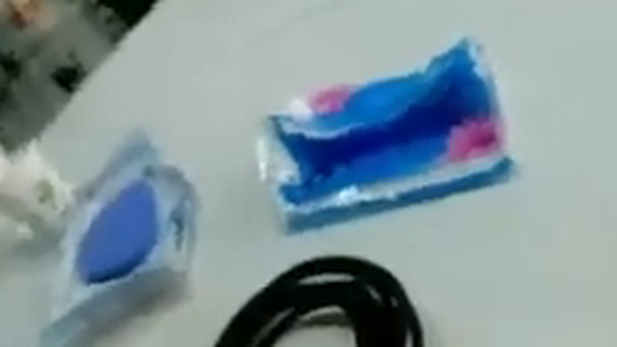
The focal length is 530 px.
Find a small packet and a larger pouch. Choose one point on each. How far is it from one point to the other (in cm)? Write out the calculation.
Small packet: at (393, 133), depth ≈ 27.2 cm
Larger pouch: at (121, 238), depth ≈ 37.1 cm
Difference across the image ≈ 18.6 cm
Depth difference = 37.1 − 27.2 = 9.9 cm
Distance = √(difference across the image² + depth difference²) = √(18.6² + 9.9²) = 21.1 cm
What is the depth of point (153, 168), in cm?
42.7
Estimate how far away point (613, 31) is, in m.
0.247
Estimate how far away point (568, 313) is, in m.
0.162
